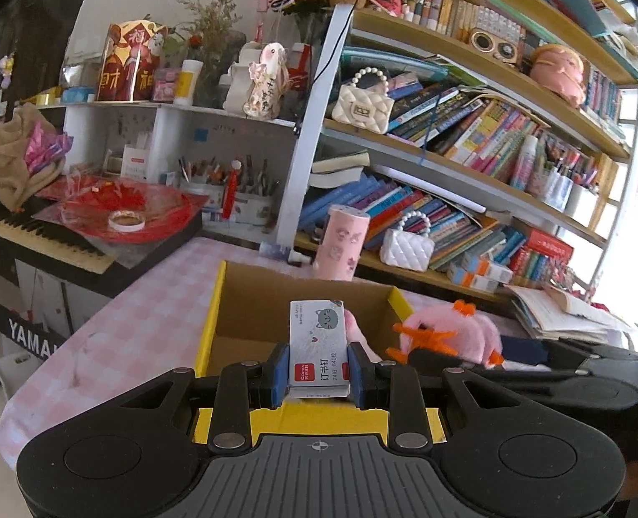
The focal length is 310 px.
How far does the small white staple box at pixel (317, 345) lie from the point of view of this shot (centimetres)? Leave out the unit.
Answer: 14.2
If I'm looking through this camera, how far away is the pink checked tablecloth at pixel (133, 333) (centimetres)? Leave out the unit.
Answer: 35.7
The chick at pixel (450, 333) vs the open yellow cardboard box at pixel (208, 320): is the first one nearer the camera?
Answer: Yes
